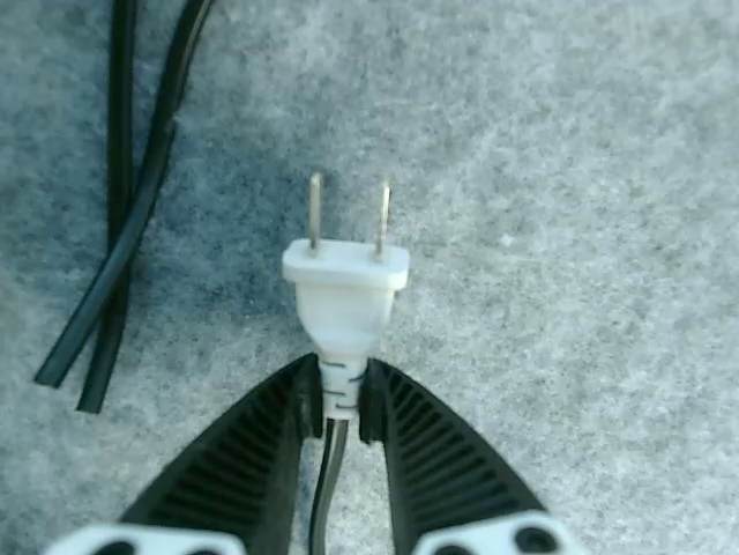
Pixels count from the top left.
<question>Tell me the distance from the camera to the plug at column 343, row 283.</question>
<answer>11.1 cm.</answer>
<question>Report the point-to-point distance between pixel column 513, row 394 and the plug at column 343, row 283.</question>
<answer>7.0 cm.</answer>
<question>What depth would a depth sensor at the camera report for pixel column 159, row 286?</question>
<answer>14.1 cm.</answer>
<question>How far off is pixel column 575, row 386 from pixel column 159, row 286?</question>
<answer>12.1 cm.</answer>
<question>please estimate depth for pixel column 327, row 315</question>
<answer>11.5 cm.</answer>
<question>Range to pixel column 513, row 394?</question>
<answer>15.2 cm.</answer>
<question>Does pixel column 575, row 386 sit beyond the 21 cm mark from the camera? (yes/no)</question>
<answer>No.</answer>
